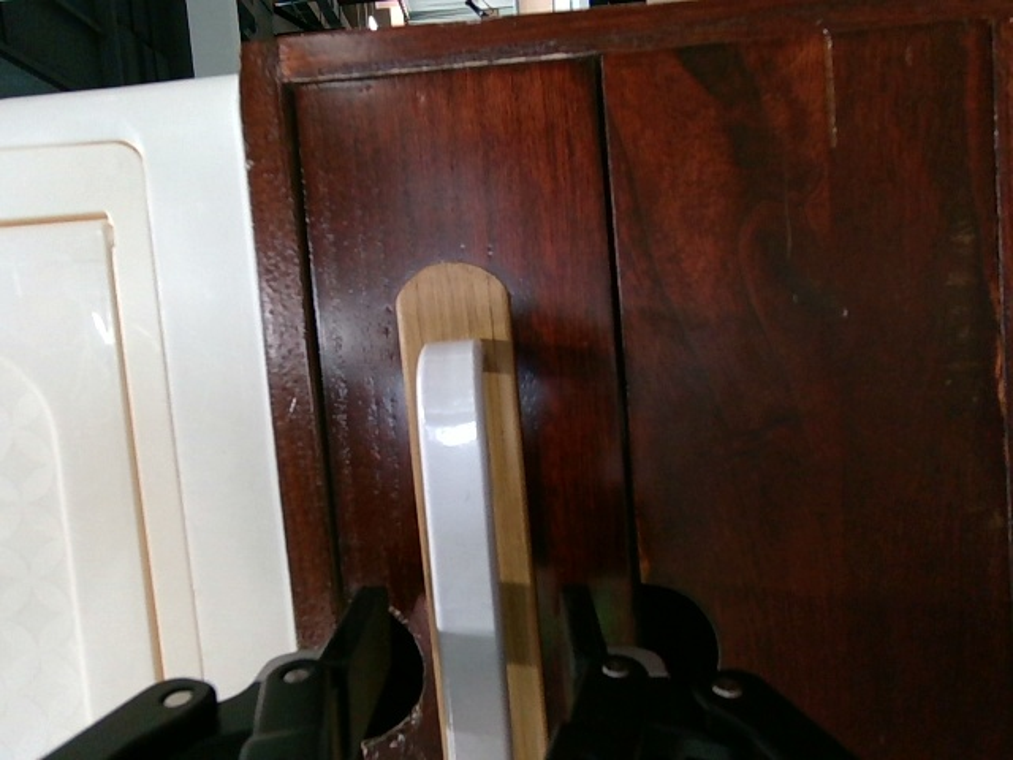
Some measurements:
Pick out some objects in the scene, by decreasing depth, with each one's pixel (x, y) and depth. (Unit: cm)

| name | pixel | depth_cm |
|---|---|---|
| white cabinet | [141, 534] | 17.4 |
| dark brown wooden cabinet | [751, 257] | 15.9 |
| white handle | [456, 482] | 13.5 |

